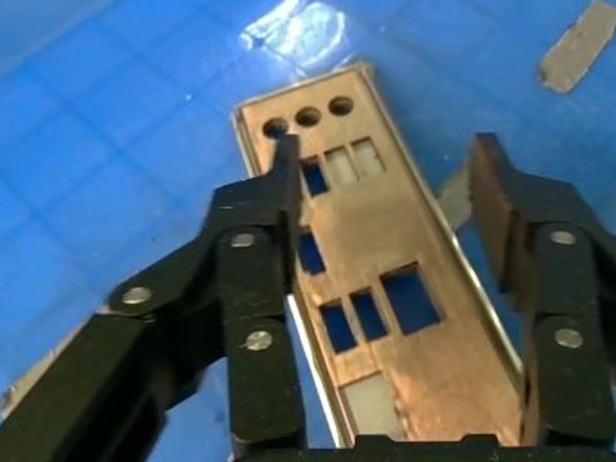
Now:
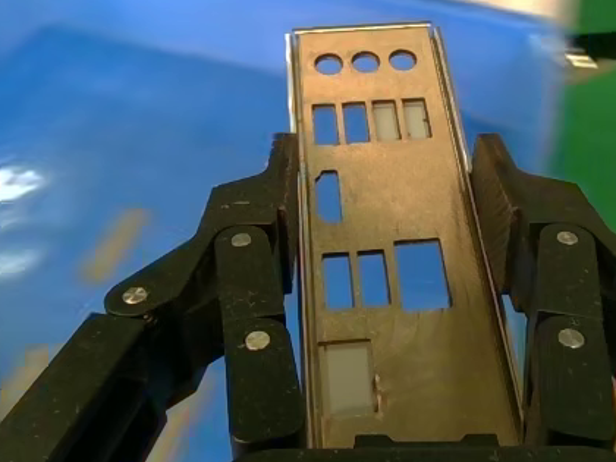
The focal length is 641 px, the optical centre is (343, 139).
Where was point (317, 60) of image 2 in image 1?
moved
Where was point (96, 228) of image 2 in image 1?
[508, 30]
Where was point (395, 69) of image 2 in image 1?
moved
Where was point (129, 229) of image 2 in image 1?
[557, 42]
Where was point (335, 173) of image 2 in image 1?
moved
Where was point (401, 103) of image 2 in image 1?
moved
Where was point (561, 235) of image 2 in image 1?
on the gripper
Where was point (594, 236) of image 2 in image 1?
on the gripper
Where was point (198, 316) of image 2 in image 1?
on the gripper
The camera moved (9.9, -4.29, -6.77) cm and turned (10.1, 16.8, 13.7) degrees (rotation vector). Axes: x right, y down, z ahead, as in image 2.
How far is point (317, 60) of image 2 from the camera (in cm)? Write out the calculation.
In image 1: it moved, so can't triangulate
Depth ≈ 18.8 cm
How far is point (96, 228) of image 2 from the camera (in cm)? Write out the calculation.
In image 1: (508, 30)
Lens distortion: small
With the camera's turn undone = (508, 30) rotated by (-10.1, -16.8, -13.7) degrees = (301, 133)
Parallax in x = 301 - 96 = 205 px
Pixels from centre = 301 - 343 = -42 px
Depth = (focal length × move right - pixels from centre × move ahead) / parallax = (641 × 9.9 - (-42) × (-6.77)) / 205 = (6345.9 - 284.34) / 205 = 6061.56 / 205 = 29.6 cm
